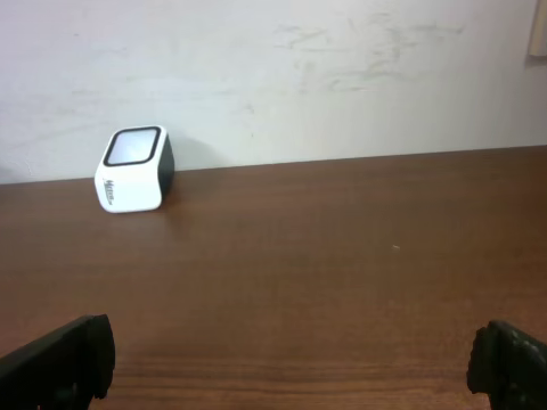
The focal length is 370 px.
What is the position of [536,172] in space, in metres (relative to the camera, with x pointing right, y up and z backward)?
(0.377, 0.047, -0.512)

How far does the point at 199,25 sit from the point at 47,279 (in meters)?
0.394

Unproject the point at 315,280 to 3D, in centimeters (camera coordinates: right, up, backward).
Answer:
(4.2, -7.6, -36.9)

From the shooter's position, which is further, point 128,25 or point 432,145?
point 432,145

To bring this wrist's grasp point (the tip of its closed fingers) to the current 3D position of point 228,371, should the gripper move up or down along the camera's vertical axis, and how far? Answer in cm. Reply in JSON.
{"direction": "down", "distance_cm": 9.6}

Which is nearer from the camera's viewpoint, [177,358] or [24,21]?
[177,358]

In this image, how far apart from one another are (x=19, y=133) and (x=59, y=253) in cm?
30.3

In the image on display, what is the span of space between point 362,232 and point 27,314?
1.191 feet

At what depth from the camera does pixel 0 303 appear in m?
0.396

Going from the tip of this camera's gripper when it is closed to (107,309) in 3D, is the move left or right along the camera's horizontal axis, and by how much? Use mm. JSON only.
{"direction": "left", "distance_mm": 166}

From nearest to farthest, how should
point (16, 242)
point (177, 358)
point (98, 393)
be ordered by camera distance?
point (98, 393)
point (177, 358)
point (16, 242)

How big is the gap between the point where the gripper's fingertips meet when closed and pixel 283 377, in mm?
208

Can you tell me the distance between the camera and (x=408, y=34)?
0.529 metres

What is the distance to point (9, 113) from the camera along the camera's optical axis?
0.626 m

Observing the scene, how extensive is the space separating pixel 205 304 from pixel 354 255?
0.535ft

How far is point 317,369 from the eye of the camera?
0.281 metres

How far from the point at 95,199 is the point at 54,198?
80mm

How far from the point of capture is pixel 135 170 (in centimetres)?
51.6

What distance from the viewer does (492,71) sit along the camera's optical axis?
0.545 meters

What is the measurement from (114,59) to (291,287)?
45.2cm

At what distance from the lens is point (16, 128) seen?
639 millimetres

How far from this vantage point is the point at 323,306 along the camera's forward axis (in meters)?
0.336

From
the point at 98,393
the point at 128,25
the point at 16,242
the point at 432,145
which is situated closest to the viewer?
the point at 98,393

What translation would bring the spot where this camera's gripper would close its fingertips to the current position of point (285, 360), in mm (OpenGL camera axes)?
(6, -89, -197)

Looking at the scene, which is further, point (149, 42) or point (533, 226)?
point (149, 42)

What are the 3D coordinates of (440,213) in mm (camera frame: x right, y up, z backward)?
(207, -11, -449)

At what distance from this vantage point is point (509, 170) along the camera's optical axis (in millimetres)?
528
